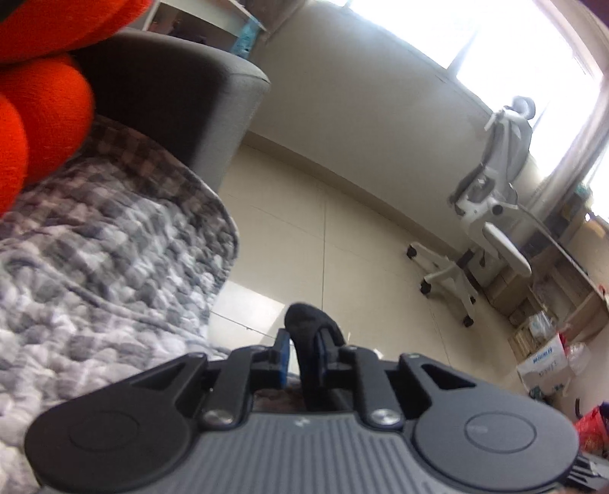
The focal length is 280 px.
The depth at the grey quilted blanket at <107, 274> is 161 millimetres.
Taking depth into account, the grey quilted blanket at <107, 274> and the spot at <74, 293> are 33 millimetres apart.
The distance from the camera to the spot at <121, 87> is 202 millimetres.
